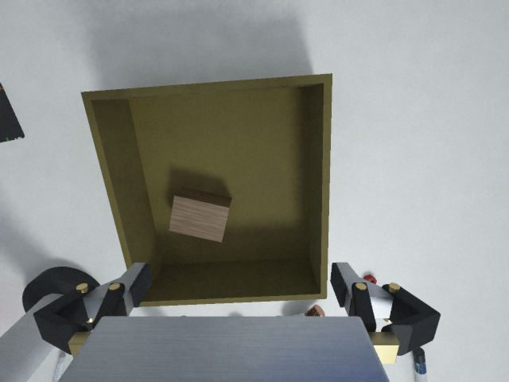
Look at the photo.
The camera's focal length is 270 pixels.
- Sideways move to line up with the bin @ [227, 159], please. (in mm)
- Roughly 21 millimetres left.
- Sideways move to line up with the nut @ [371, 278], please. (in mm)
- Roughly 139 millimetres right.
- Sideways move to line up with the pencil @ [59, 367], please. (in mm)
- Roughly 256 millimetres left.
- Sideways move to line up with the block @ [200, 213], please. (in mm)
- Roughly 46 millimetres left.
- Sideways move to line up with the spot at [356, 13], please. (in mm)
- Roughly 93 millimetres right.
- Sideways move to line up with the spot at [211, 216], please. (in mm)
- Roughly 35 millimetres left.
